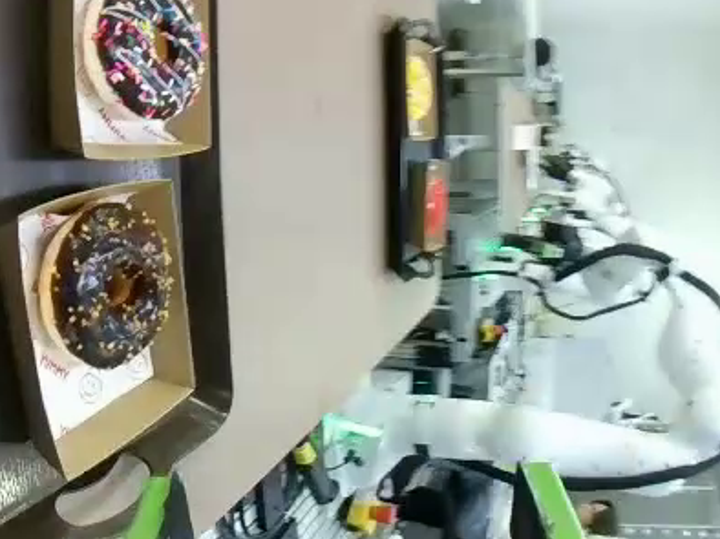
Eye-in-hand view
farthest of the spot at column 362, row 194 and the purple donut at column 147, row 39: the spot at column 362, row 194
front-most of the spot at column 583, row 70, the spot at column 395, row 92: the spot at column 395, row 92
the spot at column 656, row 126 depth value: 4.26 meters
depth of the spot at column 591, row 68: 4.26 meters
